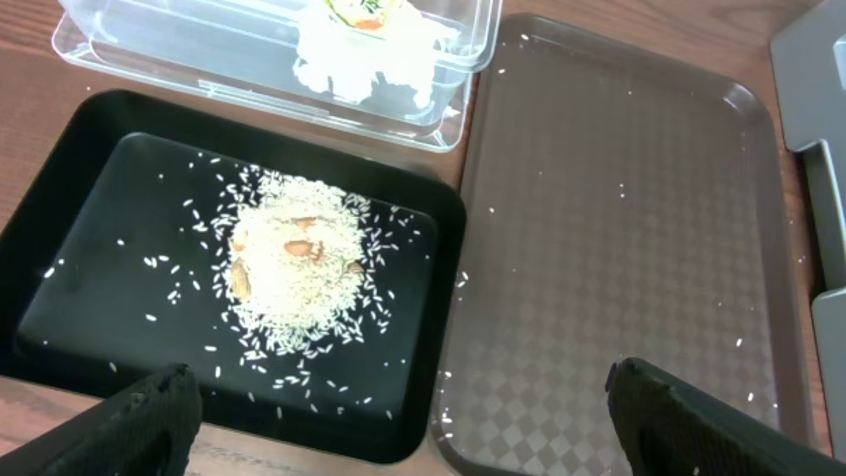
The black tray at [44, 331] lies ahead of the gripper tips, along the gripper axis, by 15.1 cm.
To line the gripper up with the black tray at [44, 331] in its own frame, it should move 22.2 cm left and 11.1 cm down.
